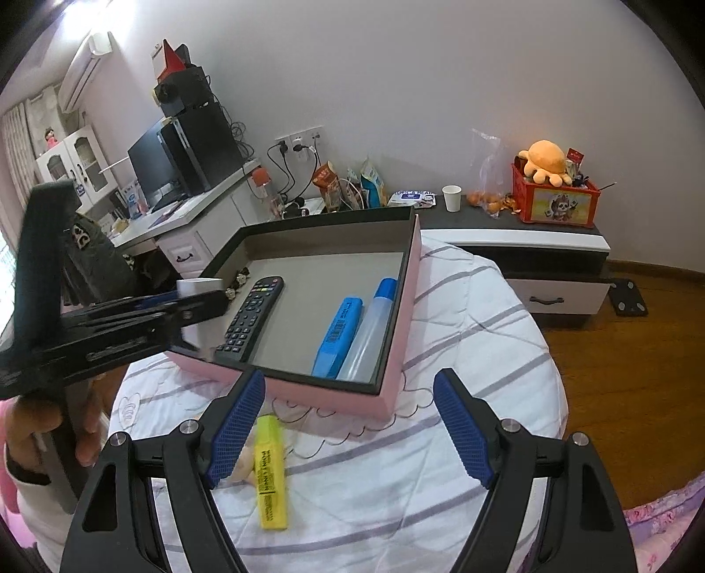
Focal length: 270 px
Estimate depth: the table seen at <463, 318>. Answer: About 245 millimetres.
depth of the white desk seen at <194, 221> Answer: About 879 millimetres.
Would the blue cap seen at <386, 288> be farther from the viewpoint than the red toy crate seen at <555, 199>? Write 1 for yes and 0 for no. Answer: 0
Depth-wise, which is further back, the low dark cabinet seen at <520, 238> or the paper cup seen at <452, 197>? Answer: The paper cup.
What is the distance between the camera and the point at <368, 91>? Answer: About 810 millimetres.
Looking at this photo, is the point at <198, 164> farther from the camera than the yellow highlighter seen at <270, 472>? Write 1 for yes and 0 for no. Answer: 1
